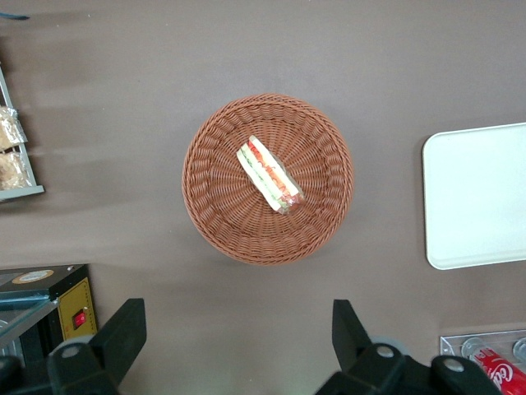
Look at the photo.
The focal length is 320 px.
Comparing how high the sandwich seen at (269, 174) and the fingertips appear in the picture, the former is higher.
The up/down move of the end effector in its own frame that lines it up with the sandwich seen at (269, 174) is 3.7 cm up.
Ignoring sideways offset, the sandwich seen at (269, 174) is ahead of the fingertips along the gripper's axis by 34.9 cm.
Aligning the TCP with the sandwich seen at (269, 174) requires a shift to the right.
